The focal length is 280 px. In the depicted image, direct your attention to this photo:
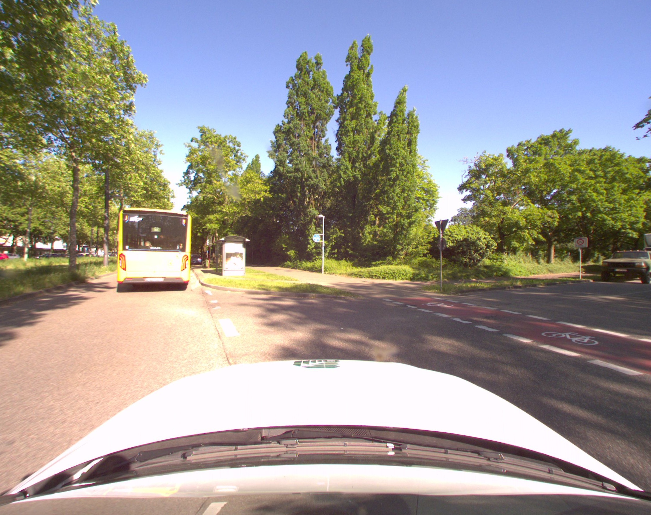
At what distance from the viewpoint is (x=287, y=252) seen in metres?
31.4

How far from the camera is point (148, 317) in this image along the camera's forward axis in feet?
21.6

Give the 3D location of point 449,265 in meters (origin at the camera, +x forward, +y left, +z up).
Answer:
(21.21, -9.01, -0.59)

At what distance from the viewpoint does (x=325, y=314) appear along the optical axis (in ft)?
23.6

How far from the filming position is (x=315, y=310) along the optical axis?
7.81m

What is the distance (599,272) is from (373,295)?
24.2m

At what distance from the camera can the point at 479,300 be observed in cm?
1036

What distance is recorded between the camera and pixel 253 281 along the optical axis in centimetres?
1473

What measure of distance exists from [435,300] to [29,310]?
39.8ft

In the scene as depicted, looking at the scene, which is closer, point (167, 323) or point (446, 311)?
point (167, 323)

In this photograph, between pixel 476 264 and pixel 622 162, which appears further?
pixel 622 162

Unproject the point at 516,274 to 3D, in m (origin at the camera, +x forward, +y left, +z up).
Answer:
(22.35, -14.51, -1.25)

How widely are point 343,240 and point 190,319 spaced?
77.0 feet

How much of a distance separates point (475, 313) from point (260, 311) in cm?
581

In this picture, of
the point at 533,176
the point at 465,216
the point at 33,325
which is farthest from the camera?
the point at 465,216

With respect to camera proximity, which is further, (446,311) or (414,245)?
(414,245)

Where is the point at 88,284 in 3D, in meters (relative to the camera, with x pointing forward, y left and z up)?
(13.65, 11.92, -1.33)

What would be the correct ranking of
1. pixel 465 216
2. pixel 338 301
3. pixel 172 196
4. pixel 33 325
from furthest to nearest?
pixel 465 216
pixel 172 196
pixel 338 301
pixel 33 325

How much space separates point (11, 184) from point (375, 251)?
137 feet

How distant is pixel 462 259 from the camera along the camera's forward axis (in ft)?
71.0

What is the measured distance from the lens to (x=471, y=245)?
21410mm

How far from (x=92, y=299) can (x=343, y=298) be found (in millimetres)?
8511

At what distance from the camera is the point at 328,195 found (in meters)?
34.8
